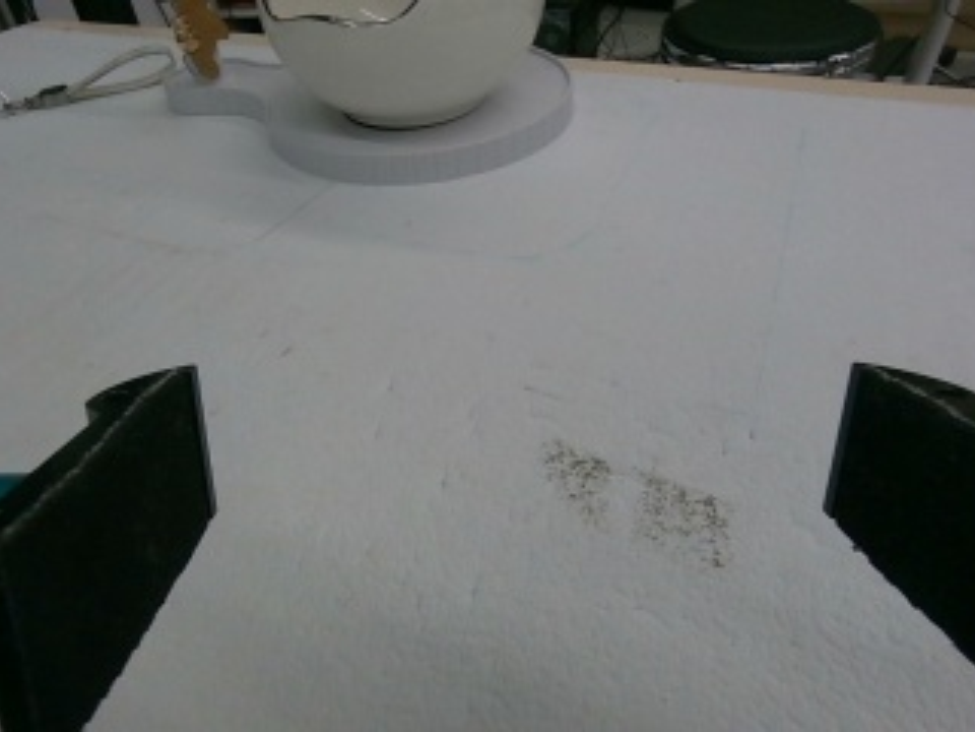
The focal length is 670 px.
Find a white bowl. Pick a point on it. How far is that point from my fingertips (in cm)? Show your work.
Where the fingertips would meet: pixel (499, 403), depth: about 11.2 cm
White bowl: pixel (400, 59), depth: about 28.0 cm
Ahead = object depth - fingertip depth = 28.0 - 11.2 = 16.8 cm
Right of the fingertips: about -2.9 cm
Down from the fingertips: about -13.6 cm
Distance = sqrt(ahead^2 + right^2 + down^2) = sqrt(16.8^2 + (-2.9)^2 + (-13.6)^2) = 21.8 cm
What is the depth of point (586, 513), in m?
0.171
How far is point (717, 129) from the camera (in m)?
0.326
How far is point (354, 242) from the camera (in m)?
0.277
